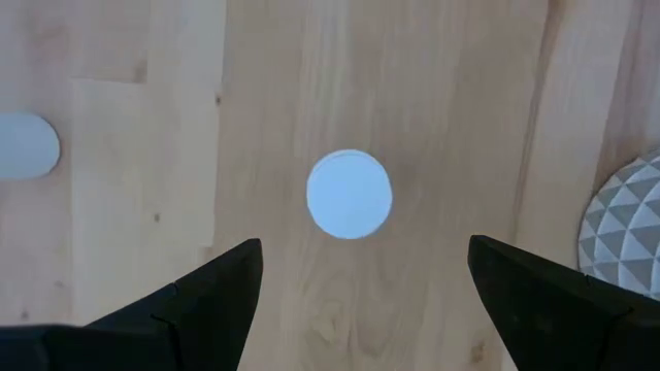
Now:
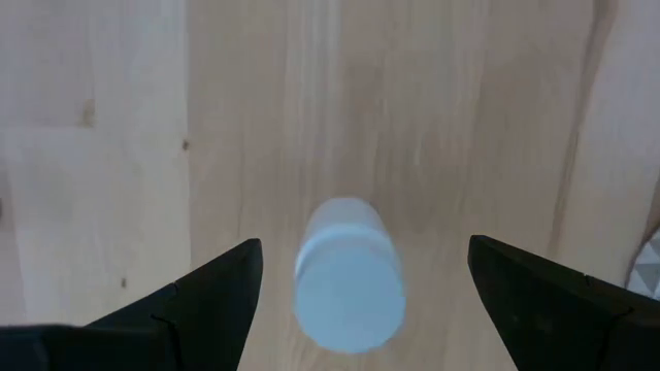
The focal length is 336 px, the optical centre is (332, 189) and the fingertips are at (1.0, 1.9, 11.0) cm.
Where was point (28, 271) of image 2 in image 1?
[78, 208]
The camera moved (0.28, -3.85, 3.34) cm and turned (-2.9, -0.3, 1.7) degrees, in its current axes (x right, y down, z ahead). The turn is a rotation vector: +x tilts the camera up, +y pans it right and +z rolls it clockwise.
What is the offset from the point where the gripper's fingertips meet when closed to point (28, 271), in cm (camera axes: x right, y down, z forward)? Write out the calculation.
Same point in image 1: (78, 208)
Lens distortion: small
Without the rotation = (78, 208) rotated by (2.9, 0.3, -1.7) degrees = (82, 198)
Disparity in y = 198 − 271 = -73 px
Pixels from centre = 198 − 189 = 9 px
Depth = (focal length × move down − pixels from centre × move ahead) / disparity = (336 × (-3.85) − 9 × 3.34) / (-73) = (-1293.6 − 30.06) / (-73) = -1323.66 / (-73) = 18.1 cm
Right of the camera ≈ -16.7 cm
Down from the camera ≈ 4.5 cm
From the fingertips = (right, down, depth) − fingertips = (-16.7, 4.5, 18.1) − (1.0, 1.9, 11.0) = (-17.7, 2.6, 7.1) cm
Between the fingers? no
